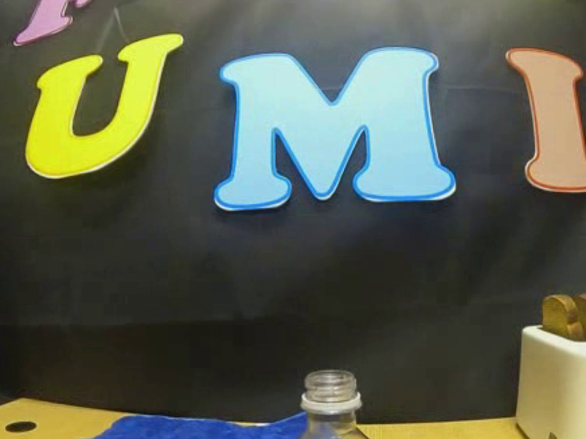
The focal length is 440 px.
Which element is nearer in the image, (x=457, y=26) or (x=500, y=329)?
(x=500, y=329)

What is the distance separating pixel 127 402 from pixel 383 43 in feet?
2.571

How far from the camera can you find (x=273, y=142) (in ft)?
2.077

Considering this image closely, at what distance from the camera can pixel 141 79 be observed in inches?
27.84

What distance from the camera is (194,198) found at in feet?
2.111

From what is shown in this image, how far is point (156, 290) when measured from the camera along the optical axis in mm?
628

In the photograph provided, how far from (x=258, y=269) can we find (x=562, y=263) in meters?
0.436

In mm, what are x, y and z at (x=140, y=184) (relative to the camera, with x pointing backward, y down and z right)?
(-666, -72, -245)

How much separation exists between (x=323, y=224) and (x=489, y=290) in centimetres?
25.3

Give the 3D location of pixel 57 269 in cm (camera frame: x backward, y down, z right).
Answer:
(-66.2, 7.6, -40.9)

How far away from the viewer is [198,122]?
668mm

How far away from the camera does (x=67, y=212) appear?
67.6 centimetres

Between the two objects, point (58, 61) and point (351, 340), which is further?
point (58, 61)

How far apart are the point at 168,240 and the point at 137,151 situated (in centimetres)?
18.6

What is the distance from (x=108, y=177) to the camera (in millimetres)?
678

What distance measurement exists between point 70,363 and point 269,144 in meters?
0.528

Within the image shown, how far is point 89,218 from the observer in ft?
2.200

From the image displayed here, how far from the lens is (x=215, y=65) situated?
689 mm

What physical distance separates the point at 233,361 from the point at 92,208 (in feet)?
1.221

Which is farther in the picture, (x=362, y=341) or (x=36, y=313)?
(x=36, y=313)

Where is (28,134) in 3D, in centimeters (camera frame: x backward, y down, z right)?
(-69.5, -20.9, -49.9)
